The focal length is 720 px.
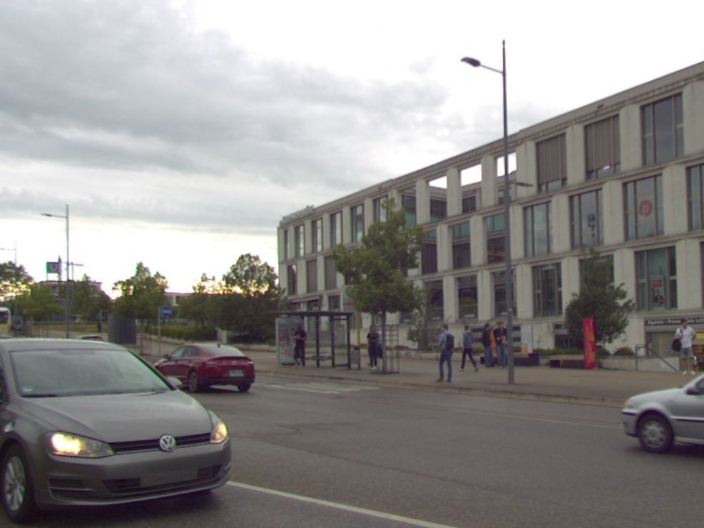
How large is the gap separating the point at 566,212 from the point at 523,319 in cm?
749

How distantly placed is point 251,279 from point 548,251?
2156 cm

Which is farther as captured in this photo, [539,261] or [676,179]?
[539,261]

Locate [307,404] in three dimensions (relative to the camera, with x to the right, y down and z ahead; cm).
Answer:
(-117, 370, 1946)

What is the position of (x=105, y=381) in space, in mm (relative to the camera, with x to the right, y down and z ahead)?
(-2696, 1274, 8183)

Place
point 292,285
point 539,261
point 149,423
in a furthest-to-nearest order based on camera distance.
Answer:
point 292,285, point 539,261, point 149,423

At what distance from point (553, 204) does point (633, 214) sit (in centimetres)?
628

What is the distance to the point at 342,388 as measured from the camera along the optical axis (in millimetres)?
24831

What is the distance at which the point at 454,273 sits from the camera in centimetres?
5338

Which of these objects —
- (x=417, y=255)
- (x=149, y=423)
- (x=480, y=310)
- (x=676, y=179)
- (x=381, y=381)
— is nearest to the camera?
(x=149, y=423)

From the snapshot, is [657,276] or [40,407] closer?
[40,407]

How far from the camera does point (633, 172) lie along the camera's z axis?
39.3m

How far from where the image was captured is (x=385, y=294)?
26210 mm

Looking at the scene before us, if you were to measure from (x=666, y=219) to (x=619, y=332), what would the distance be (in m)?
12.7

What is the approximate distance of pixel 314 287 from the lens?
7507 cm

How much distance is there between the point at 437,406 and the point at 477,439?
6.72m

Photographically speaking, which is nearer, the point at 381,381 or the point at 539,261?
the point at 381,381

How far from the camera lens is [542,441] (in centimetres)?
1154

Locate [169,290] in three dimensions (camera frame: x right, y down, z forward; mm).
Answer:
(-11618, 1741, 47714)

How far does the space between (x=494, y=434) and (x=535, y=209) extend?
119 ft

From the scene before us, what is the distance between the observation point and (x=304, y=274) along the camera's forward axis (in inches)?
3023

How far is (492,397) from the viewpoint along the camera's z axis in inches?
769

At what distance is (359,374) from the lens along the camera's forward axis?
2923cm
